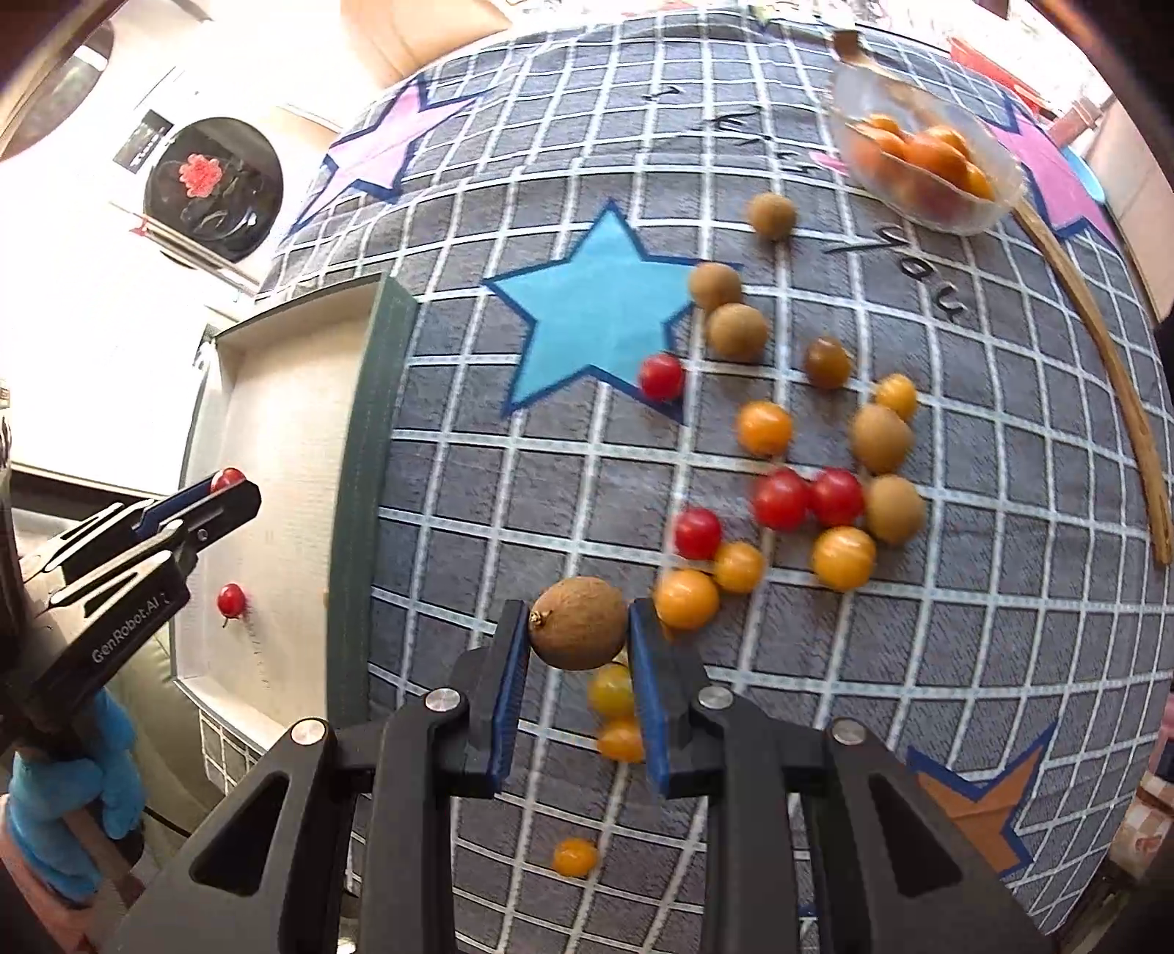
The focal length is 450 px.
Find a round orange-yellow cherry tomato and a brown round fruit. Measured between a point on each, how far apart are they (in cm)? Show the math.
Round orange-yellow cherry tomato: at (577, 856), depth: about 16.0 cm
Brown round fruit: at (580, 617), depth: about 11.0 cm
Offset in the image plane: about 13.3 cm
Depth offset = 16.0 - 11.0 = 5.0 cm
Straight-line distance = sqrt(offset in the image plane^2 + depth offset^2) = sqrt(13.3^2 + 5.0^2) = 14.2 cm
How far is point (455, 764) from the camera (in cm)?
6.6
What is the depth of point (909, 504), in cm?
13.8
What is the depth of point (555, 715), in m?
0.187
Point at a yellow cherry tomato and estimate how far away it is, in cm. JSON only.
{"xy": [845, 551], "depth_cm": 14.3}
